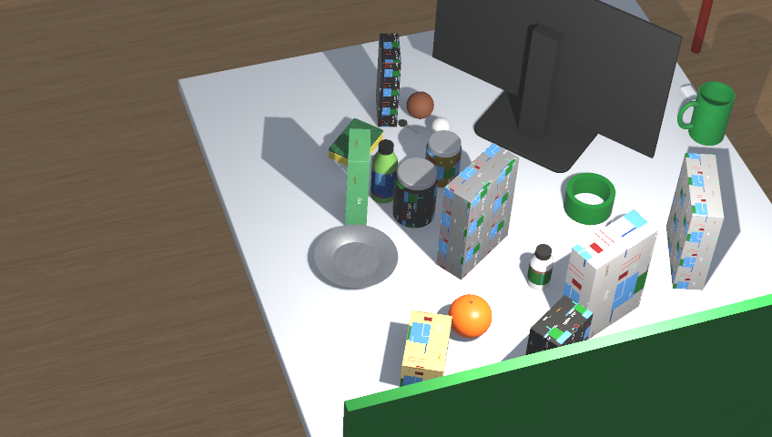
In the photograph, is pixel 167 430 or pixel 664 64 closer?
pixel 664 64

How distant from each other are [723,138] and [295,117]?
88.1cm

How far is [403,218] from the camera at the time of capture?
314.0cm

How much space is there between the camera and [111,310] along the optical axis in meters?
3.897

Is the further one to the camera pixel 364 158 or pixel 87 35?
pixel 87 35

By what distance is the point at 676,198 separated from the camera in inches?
121.85

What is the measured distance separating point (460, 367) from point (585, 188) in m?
0.513

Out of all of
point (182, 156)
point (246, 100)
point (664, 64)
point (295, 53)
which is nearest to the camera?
point (664, 64)

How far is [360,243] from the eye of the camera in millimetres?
3121

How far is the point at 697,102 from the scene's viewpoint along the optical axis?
3295mm

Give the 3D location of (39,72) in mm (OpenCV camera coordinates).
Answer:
(-942, -397, 4439)

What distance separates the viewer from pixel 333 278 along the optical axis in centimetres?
304.6

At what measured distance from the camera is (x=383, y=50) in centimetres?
323.4

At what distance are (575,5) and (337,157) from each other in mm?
564

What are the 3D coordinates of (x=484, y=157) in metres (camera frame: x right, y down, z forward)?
(0.181, -0.111, 2.993)

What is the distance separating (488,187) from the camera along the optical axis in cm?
294.7

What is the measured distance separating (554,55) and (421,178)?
1.178 ft
